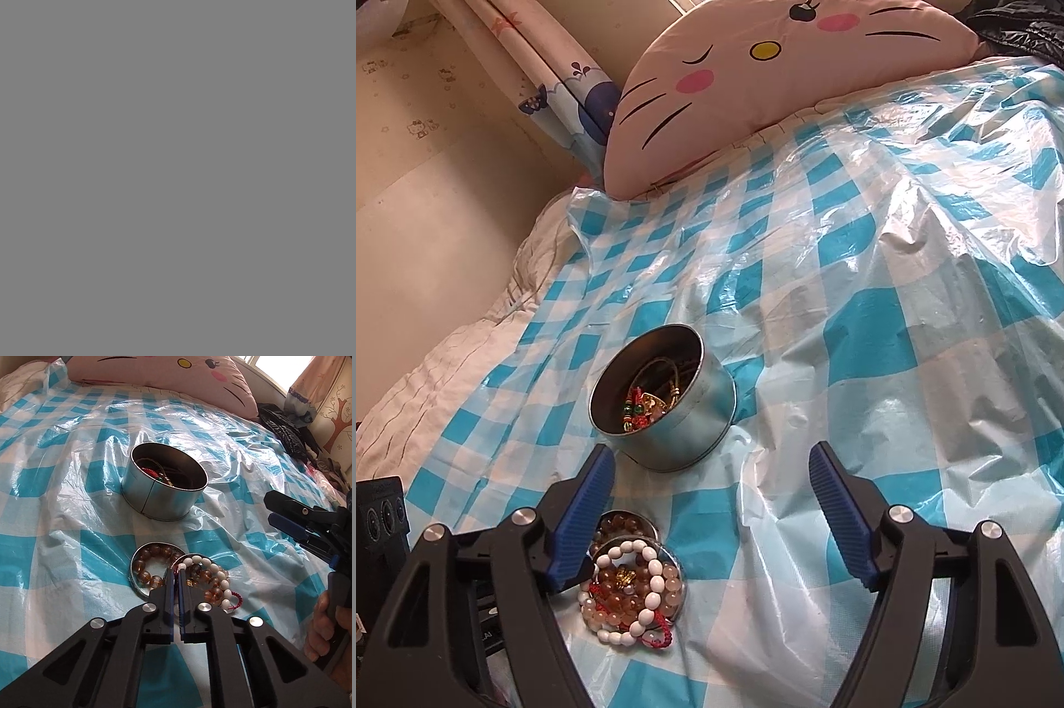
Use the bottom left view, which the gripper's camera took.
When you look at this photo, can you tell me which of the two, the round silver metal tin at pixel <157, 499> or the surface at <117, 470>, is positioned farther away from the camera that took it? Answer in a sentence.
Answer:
It's the surface at <117, 470>.
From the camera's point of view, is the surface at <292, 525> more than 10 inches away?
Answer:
no
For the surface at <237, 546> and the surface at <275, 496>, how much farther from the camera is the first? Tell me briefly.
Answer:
by 2.8 inches
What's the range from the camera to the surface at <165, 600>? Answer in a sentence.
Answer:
It's roughly 3.4 inches from the lens.
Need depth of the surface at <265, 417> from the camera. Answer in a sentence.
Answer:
It's roughly 30.1 inches from the lens.
